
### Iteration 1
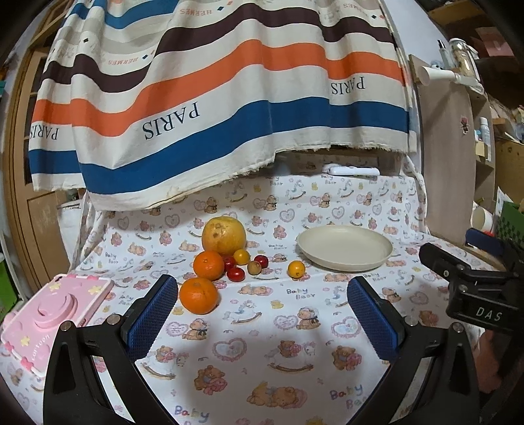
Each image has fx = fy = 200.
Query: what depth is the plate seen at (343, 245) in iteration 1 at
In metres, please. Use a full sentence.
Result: The plate seen at (343, 245) in iteration 1 lies at roughly 0.40 m from the camera.
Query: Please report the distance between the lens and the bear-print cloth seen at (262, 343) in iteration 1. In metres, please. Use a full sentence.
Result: The bear-print cloth seen at (262, 343) in iteration 1 appears at a camera distance of 0.18 m.

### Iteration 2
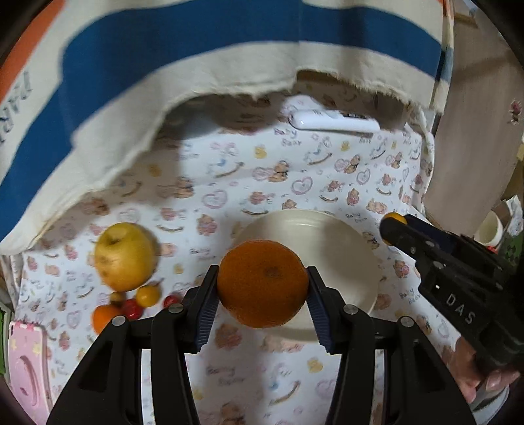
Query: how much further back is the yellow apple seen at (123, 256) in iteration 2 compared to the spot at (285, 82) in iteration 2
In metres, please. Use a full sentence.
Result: Along the optical axis, the yellow apple seen at (123, 256) in iteration 2 is offset behind the spot at (285, 82) in iteration 2 by 0.05 m.
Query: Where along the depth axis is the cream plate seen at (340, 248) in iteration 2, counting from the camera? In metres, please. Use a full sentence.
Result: The cream plate seen at (340, 248) in iteration 2 is at a depth of 0.27 m.
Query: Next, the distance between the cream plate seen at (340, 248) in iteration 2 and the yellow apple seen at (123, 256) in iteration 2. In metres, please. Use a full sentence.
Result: The Euclidean distance from the cream plate seen at (340, 248) in iteration 2 to the yellow apple seen at (123, 256) in iteration 2 measures 0.29 m.
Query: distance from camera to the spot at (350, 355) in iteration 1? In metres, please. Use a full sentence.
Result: From the look of it, the spot at (350, 355) in iteration 1 is 0.15 m from the camera.
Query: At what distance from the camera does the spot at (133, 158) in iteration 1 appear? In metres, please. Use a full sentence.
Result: The estimated depth of the spot at (133, 158) in iteration 1 from the camera is 0.33 m.
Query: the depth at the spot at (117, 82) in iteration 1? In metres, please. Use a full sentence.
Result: The spot at (117, 82) in iteration 1 is at a depth of 0.31 m.
